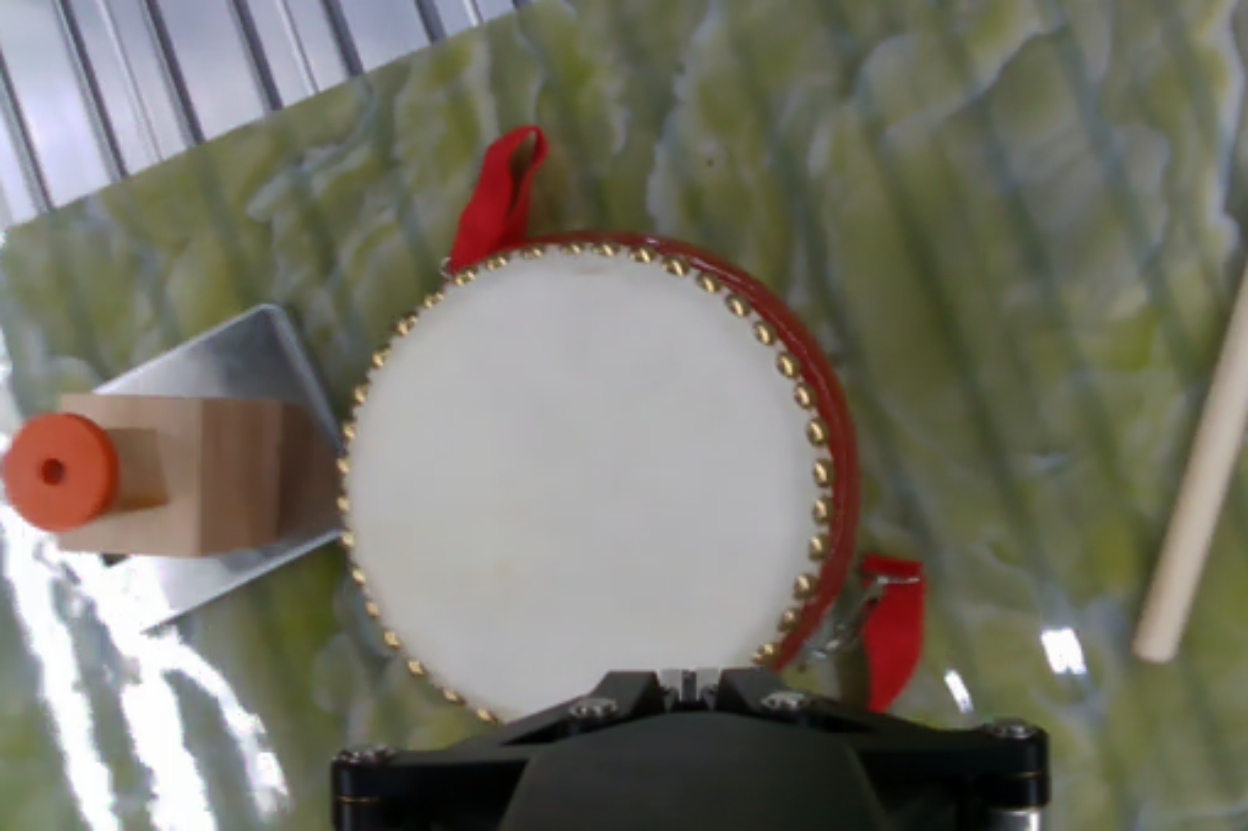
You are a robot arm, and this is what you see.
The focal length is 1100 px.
1. is the orange cap over 7.4 cm wide
No.
2. At what distance from the camera does the wooden drumstick appear in cm? No need to be exact. Answer in a sentence.
From where the picture was taken, the wooden drumstick is about 43 cm away.
3. what is distance between the wooden drumstick @ x=1219, y=435 and the drum @ x=599, y=498
Measure in cm. No need to be exact. Answer in a sentence.
The distance from the wooden drumstick @ x=1219, y=435 to the drum @ x=599, y=498 is 24 cm.
